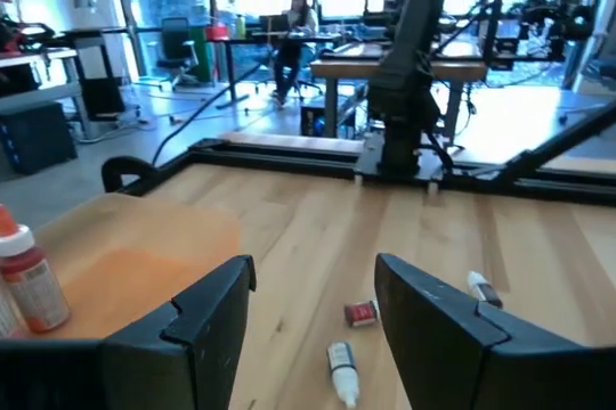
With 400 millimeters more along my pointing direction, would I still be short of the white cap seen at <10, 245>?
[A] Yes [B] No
[B] No
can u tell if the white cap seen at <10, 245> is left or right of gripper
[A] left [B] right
[A] left
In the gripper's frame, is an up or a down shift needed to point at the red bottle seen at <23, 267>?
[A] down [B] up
[A] down
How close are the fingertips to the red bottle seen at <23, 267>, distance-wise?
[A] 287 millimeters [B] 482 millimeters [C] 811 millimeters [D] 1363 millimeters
[A] 287 millimeters
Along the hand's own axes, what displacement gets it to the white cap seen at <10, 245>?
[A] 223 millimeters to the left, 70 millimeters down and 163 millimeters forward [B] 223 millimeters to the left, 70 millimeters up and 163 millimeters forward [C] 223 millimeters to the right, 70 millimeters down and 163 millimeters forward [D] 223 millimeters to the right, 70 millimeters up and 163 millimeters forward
[A] 223 millimeters to the left, 70 millimeters down and 163 millimeters forward
